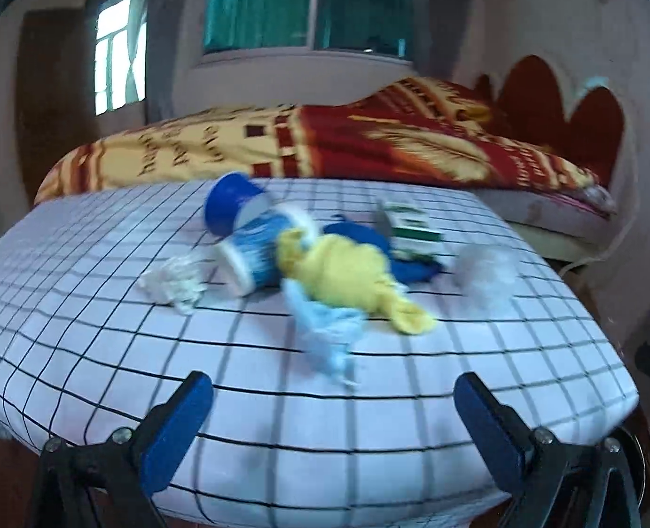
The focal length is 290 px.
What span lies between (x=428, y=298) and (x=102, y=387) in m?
0.292

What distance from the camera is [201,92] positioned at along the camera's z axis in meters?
1.649

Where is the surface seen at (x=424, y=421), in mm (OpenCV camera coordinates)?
(63, 98, 154)

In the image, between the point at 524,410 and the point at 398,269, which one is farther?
the point at 398,269

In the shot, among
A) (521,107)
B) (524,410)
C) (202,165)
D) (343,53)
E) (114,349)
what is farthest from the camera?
(343,53)

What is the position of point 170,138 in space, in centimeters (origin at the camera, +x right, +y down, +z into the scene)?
(-35.0, -29.6, 54.7)

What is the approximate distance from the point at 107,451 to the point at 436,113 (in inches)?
61.10

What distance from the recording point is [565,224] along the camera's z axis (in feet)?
2.151

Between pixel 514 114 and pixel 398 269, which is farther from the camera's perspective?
pixel 514 114

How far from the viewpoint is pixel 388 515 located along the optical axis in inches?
4.45

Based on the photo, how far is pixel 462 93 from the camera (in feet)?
4.073

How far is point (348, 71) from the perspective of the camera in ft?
5.428

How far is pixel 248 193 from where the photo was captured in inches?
11.72

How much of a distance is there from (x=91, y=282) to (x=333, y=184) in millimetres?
431

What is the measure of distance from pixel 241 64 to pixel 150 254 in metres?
1.921

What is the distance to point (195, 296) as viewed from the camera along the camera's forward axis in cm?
22.6

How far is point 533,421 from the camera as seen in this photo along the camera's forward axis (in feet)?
0.461

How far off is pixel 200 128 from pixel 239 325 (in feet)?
1.753

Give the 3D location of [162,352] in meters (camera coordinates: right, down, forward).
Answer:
(-0.128, 0.066, 0.191)

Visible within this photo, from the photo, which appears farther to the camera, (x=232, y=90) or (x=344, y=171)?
(x=232, y=90)

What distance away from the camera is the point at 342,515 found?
0.112 m

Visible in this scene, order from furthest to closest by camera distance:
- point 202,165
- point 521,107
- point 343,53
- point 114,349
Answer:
point 343,53 → point 521,107 → point 202,165 → point 114,349

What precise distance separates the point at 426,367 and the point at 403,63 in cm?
214.9
